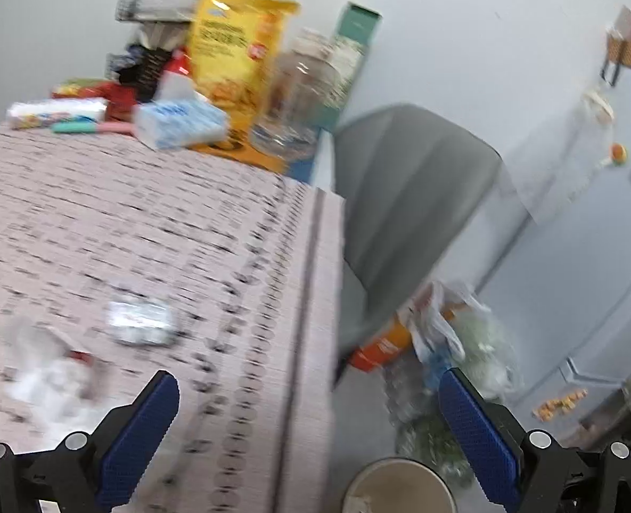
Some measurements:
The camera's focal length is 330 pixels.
Query: What is the depth value of the patterned tablecloth at <95, 217>? Tell me briefly.
Result: Depth: 11.0 in.
Query: Now find how far point <402, 66> is from point <474, 187>. Answer in a sentence.
Result: That's roughly 17.5 in.
Query: What is the depth value of the silver foil wrapper at <141, 321>? Tell me briefly.
Result: Estimated at 7.4 in.
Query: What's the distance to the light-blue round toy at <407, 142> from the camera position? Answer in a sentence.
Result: I'd need a view that shows the light-blue round toy, and this one doesn't.
Query: Let me know the depth of point <225, 238>. Answer in a sentence.
Result: Point <225, 238> sits about 12.7 in away.
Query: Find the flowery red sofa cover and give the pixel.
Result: The camera can't see the flowery red sofa cover from here.
